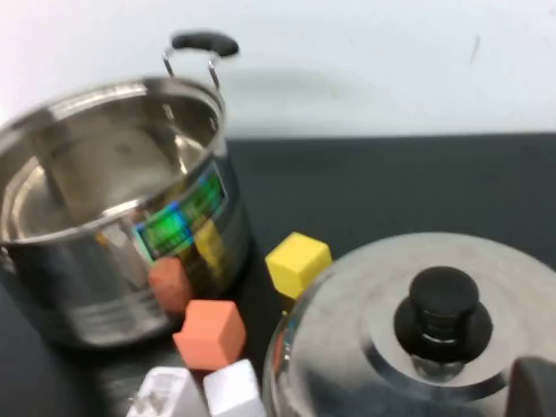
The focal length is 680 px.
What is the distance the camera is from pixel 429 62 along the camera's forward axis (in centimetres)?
65.1

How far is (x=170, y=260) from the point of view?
0.488 meters

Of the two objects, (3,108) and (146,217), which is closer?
(146,217)

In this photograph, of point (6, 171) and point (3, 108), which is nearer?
point (6, 171)

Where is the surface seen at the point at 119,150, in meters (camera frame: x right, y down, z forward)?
(-0.143, -0.053, 0.621)

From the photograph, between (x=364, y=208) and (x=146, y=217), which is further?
(x=364, y=208)

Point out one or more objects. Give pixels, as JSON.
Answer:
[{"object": "lid", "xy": [357, 388]}]

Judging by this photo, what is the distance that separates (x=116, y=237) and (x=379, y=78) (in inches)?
13.34

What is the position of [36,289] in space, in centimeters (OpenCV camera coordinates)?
(-17.0, 5.7, 48.5)

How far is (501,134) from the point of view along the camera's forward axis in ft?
2.060

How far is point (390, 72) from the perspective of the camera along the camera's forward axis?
26.39 inches

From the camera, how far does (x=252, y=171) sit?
0.671 metres

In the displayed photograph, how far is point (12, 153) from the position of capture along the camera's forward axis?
0.588m

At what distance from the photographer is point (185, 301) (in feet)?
1.688

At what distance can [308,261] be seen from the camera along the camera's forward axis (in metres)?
0.500

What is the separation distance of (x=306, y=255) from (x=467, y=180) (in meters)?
0.176

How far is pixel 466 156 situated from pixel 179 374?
33.7cm

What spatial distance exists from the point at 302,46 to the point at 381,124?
11.4cm
